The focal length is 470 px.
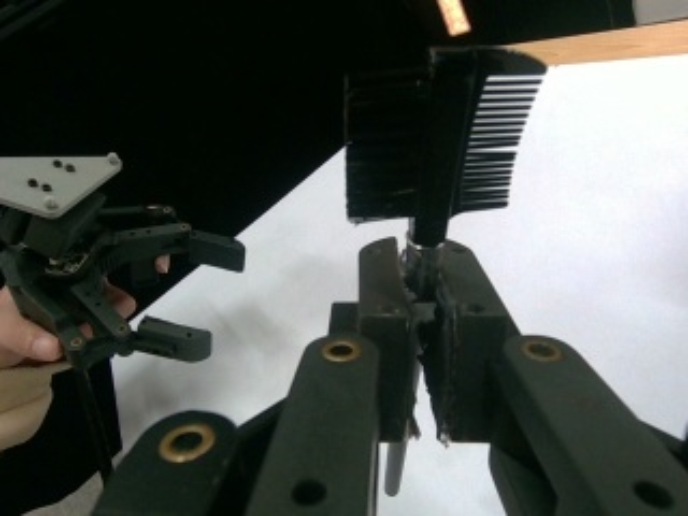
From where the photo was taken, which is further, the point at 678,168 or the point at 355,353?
the point at 678,168

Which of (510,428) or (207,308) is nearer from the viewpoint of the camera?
(510,428)

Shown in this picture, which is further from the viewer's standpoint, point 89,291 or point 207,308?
point 207,308

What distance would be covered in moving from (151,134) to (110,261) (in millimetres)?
867

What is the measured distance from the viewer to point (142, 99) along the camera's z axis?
1050mm

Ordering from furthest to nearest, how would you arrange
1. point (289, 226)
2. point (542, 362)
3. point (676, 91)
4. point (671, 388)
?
point (289, 226)
point (676, 91)
point (671, 388)
point (542, 362)

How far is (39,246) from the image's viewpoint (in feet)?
0.879

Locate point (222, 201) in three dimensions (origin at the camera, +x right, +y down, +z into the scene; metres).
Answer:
(-0.306, -0.145, 1.203)

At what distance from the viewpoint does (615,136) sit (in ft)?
1.014

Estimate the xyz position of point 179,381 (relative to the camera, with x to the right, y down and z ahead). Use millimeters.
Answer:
(-132, 100, 383)

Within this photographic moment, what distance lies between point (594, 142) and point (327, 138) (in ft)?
3.434

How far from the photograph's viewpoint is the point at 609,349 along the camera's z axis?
0.204m

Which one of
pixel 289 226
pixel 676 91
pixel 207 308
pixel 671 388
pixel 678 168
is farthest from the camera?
pixel 289 226

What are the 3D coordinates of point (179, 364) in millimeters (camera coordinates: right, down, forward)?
(-139, 90, 404)

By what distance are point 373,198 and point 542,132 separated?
0.326 metres

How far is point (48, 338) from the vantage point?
0.264 metres

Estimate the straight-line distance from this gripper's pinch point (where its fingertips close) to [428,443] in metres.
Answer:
0.139

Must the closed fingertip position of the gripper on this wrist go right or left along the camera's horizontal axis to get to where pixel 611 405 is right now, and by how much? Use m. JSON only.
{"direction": "right", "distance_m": 0.019}

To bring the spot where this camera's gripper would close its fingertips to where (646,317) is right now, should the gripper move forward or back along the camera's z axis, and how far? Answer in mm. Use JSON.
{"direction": "forward", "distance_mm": 94}

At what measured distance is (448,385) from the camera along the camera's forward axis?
0.080 m

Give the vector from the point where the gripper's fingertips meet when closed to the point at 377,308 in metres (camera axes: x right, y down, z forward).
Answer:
(-0.009, 0.002, -0.031)

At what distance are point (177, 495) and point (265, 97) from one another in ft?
4.044

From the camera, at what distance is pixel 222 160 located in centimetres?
117.8

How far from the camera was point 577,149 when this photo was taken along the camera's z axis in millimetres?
322

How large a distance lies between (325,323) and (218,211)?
0.934 metres

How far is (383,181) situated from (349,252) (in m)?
0.304

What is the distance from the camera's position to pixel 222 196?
120.0 centimetres
